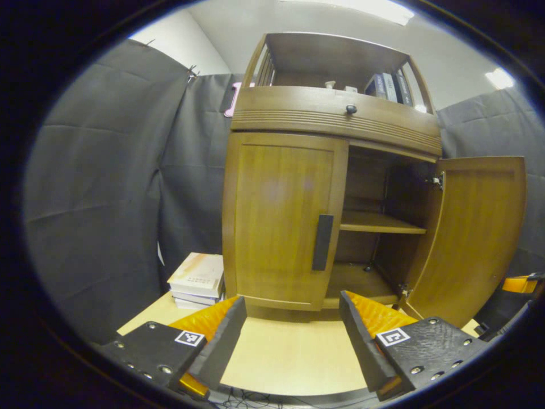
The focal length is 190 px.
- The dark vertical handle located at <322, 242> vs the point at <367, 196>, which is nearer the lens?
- the dark vertical handle located at <322, 242>
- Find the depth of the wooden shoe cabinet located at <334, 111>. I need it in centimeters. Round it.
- 37 centimeters
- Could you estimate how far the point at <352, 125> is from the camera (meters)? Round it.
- 0.37 meters
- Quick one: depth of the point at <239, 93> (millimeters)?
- 404 millimeters
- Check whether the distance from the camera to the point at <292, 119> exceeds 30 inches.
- nope
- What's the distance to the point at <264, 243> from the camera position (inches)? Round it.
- 18 inches
